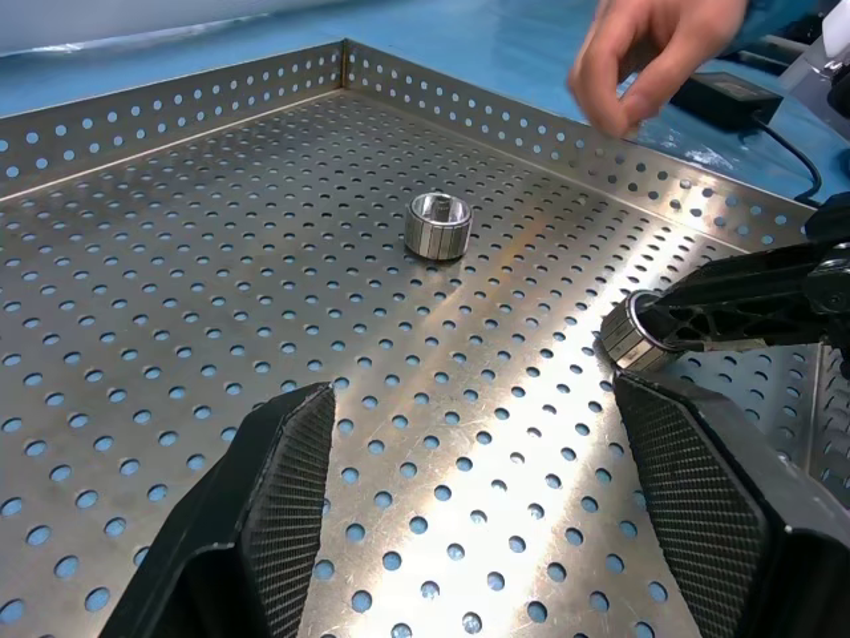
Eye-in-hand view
> Quick check: width of the metal rollers? In centimetres, please.
Approximately 3.4 centimetres
> please estimate depth for the metal rollers
In centimetres, please.
Approximately 26.3 centimetres
